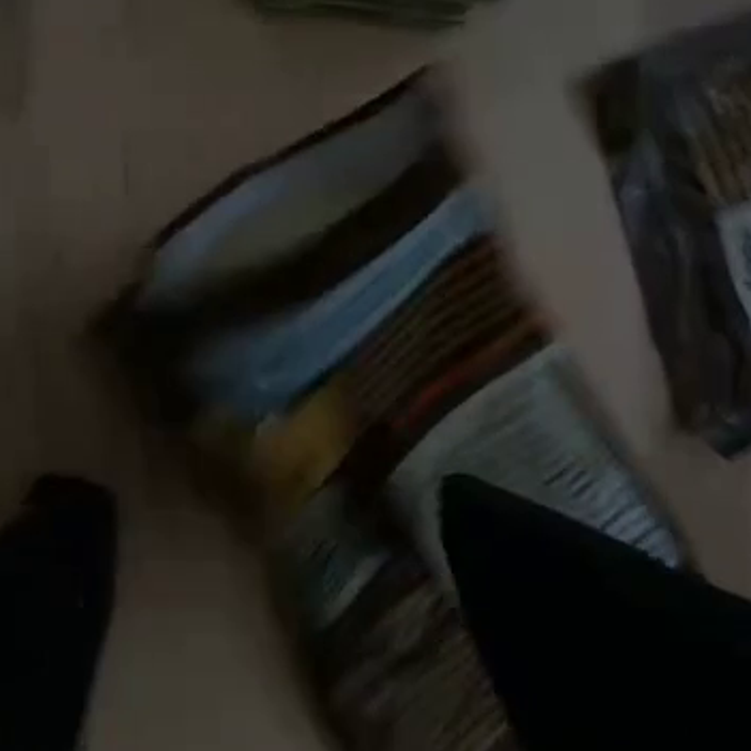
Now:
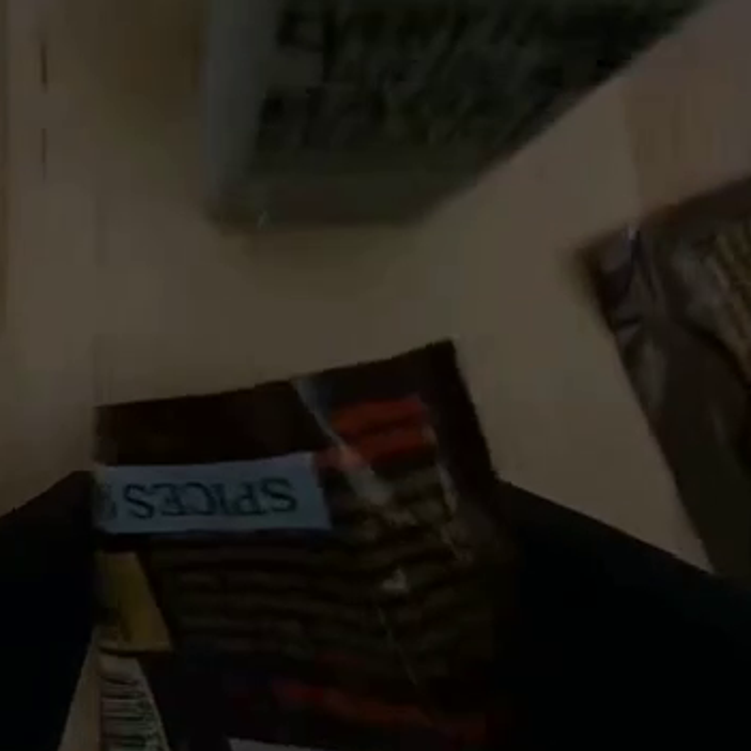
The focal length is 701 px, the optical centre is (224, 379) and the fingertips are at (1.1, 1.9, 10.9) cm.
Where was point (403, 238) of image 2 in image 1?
[433, 45]
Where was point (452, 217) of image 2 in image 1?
[480, 27]
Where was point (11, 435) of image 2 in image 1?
[44, 229]
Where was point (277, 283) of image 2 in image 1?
[309, 80]
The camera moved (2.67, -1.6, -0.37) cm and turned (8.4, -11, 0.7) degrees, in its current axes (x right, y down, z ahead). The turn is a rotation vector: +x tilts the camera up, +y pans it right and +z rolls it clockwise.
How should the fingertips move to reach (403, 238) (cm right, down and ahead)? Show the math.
Same point in image 1: (433, 45)
Lens distortion: small
Without the rotation = (433, 45) rotated by (-8.4, 11, -0.7) degrees = (569, 140)
Parallax in x = 569 - 403 = 166 px
Pixels from centre = 569 - 224 = 345 px
Depth = (focal length · move right - pixels from centre · move ahead) / parallax = (701 · 2.67 - 345 · (-0.37)) / 166 = (1871.67 - (-127.65)) / 166 = 1999.32 / 166 = 12.0 cm
Right of the camera = (x - centre x) · depth / focal length = (403 - 224) · 12.0 / 701 = 3.1 cm
Down from the camera = (y - centre y) · depth / focal length = (238 - 379) · 12.0 / 701 = -2.4 cm
From the fingertips = (right, down, depth) - fingertips = (3.1, -2.4, 12.0) - (1.1, 1.9, 10.9) = (2.0, -4.3, 1.1) cm
Between the fingers? no
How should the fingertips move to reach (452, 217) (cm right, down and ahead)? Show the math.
Same point in image 1: (480, 27)
Lens distortion: small
Without the rotation = (480, 27) rotated by (-8.4, 11, -0.7) degrees = (620, 119)
Parallax in x = 620 - 452 = 168 px
Pixels from centre = 620 - 224 = 396 px
Depth = (focal length · move right - pixels from centre · move ahead) / parallax = (701 · 2.67 - 396 · (-0.37)) / 168 = (1871.67 - (-146.52)) / 168 = 2018.19 / 168 = 12.0 cm
Right of the camera = (x - centre x) · depth / focal length = (452 - 224) · 12.0 / 701 = 3.9 cm
Down from the camera = (y - centre y) · depth / focal length = (217 - 379) · 12.0 / 701 = -2.8 cm
From the fingertips = (right, down, depth) - fingertips = (3.9, -2.8, 12.0) - (1.1, 1.9, 10.9) = (2.8, -4.7, 1.1) cm
Between the fingers? no
